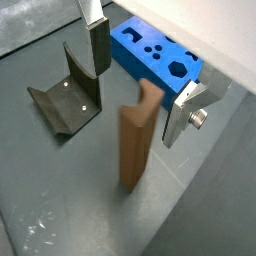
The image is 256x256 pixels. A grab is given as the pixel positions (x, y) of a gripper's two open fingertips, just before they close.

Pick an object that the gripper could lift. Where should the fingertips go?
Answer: [[125, 92], [158, 160]]

